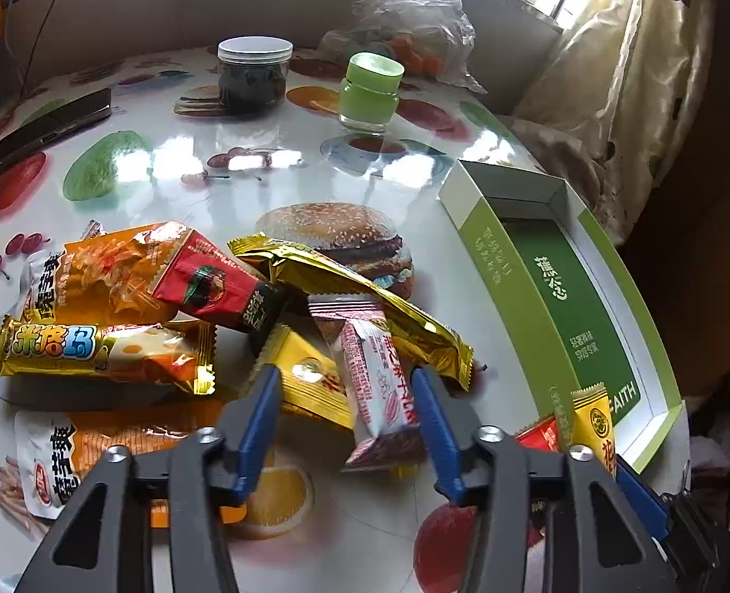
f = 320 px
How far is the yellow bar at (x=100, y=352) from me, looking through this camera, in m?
Depth: 0.10 meters.

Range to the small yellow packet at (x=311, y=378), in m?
It's roughly 0.12 meters from the lens.

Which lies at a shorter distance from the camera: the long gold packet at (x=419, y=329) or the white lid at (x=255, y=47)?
The long gold packet, by the look of it.

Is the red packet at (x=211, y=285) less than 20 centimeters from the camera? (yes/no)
yes

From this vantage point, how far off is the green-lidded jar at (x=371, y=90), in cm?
That's 23 centimeters.

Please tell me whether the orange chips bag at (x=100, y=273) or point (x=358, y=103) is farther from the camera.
Point (x=358, y=103) is farther.

